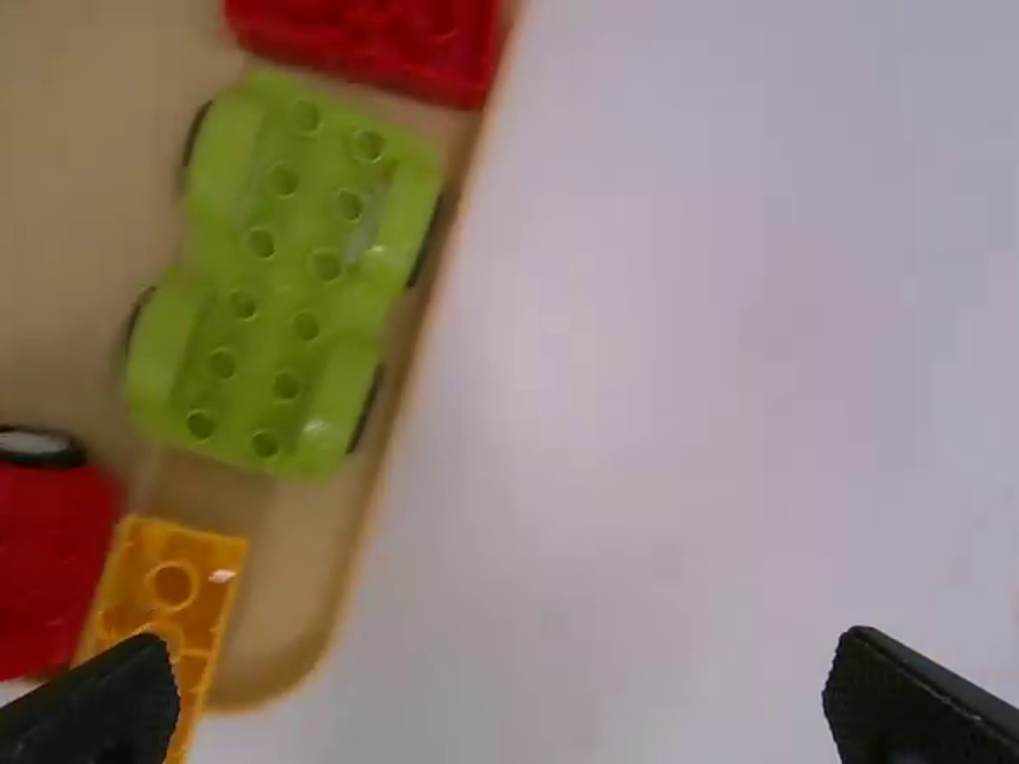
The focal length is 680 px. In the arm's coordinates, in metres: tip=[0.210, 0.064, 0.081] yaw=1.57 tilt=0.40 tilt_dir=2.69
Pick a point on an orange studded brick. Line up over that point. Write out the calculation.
Orange studded brick: pixel (164, 599)
Where the gripper would land: (433, 495)
Error right in the picture: about -0.072 m
Error up in the picture: about -0.019 m
Picture right, in the arm's axes = (cos(yaw), sin(yaw)) = (cos(1.57), sin(1.57)) = (0.001, 1.000)
Picture up, in the arm's axes = (-sin(yaw), cos(yaw)) = (-1.000, 0.001)
Move = error right * picture right + error up * picture up = -0.072 * (0.001, 1.000) + (-0.019) * (-1.000, 0.001) = (0.019, -0.072) m
Target = tip + move = (0.210, 0.064) + (0.019, -0.072) = (0.229, -0.008) m
Length of the move = sqrt(0.019^2 + (-0.072)^2) = 0.074 m
Already lined up (within 0.02 m)? 0.074 >= 0.02, so no
